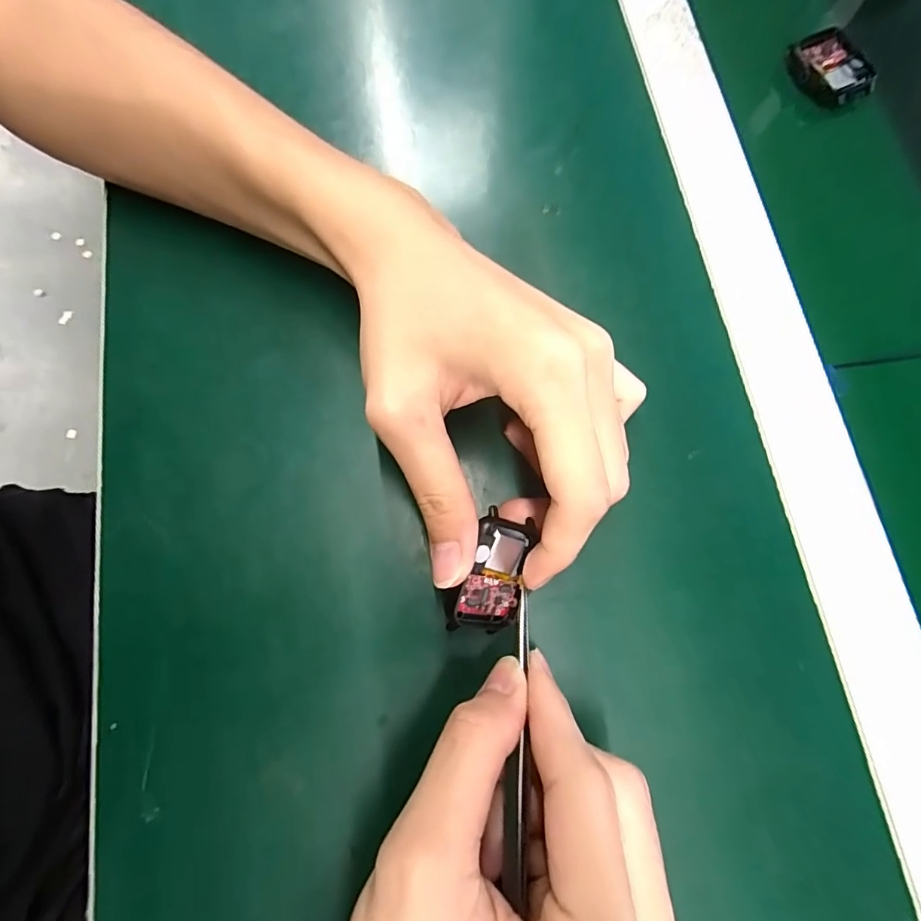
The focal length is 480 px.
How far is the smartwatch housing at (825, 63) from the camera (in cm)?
28.4
